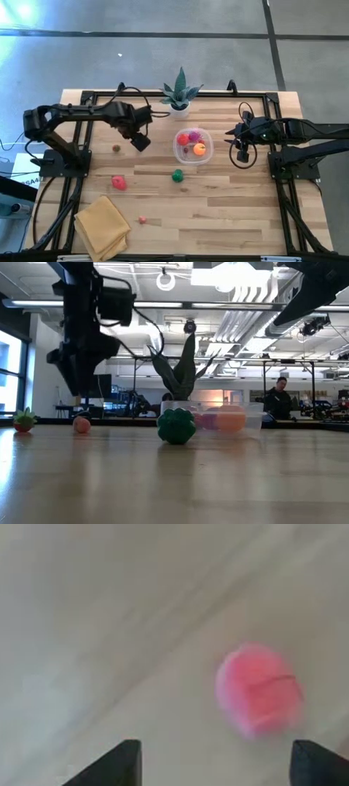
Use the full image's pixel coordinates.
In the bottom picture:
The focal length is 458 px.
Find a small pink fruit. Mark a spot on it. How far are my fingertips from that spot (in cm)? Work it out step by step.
Where the fingertips would meet: at (226, 765), depth ≈ 11.0 cm
Small pink fruit: at (258, 690), depth ≈ 18.4 cm
Forward = object depth − fingertip depth = 18.4 − 11.0 = 7.4 cm
Right of the fingertips ≈ 2.0 cm
Down from the fingertips ≈ -1.7 cm
Distance = √(forward² + right² + down²) = √(7.4² + 2.0² + (-1.7)²) = 7.9 cm
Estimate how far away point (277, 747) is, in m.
0.20
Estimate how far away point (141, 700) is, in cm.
19.7
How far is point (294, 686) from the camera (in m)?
0.19
